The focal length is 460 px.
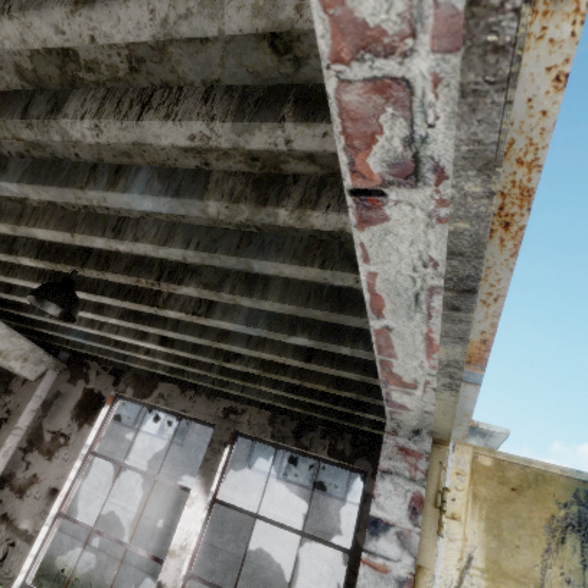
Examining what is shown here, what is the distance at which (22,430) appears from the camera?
6.63 m

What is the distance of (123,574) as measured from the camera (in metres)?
15.0

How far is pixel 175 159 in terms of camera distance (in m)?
2.38

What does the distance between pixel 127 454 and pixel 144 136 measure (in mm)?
17007

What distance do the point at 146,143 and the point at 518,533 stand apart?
237 cm

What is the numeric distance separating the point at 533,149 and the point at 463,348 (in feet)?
3.47

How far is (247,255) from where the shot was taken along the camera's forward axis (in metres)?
2.76

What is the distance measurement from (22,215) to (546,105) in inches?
137

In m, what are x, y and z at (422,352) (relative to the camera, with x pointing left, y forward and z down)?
(-0.45, 1.70, 0.19)

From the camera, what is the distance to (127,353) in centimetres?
589

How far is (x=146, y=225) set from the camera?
303 centimetres

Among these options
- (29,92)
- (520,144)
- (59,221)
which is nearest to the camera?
(520,144)

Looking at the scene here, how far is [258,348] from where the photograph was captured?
4213 mm

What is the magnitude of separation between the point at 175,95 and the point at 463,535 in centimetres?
230

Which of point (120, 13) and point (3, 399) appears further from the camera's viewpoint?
point (3, 399)

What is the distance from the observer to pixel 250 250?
2766 millimetres

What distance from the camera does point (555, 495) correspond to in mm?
2182

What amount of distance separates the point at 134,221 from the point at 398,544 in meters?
2.38

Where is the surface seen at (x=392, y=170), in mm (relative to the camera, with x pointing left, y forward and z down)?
(-206, 959, -263)

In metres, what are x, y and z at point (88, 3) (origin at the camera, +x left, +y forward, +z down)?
(0.73, 1.48, -1.03)

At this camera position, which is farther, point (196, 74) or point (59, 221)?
point (59, 221)

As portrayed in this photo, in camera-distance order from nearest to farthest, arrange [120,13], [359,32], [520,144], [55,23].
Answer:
[359,32]
[120,13]
[55,23]
[520,144]

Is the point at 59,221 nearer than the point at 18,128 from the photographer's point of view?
No
